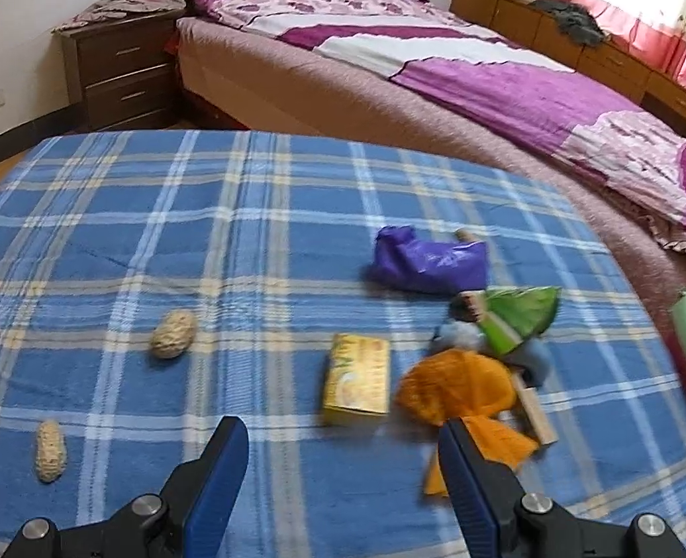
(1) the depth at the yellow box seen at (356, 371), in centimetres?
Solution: about 17.7 cm
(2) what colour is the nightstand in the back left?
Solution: The nightstand is dark brown.
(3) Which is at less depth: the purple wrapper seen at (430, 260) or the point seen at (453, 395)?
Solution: the point seen at (453, 395)
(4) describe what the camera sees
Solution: A two-fingered gripper faces a cloth-covered surface with peanuts, a small box and a cluster of colourful items, with a bed and a nightstand behind.
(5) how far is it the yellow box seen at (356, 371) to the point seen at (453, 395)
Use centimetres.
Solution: about 4.5 cm
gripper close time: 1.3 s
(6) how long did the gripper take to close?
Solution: 1.3 s
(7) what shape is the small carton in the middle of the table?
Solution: rectangular box
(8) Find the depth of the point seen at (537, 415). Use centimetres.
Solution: about 18.1 cm
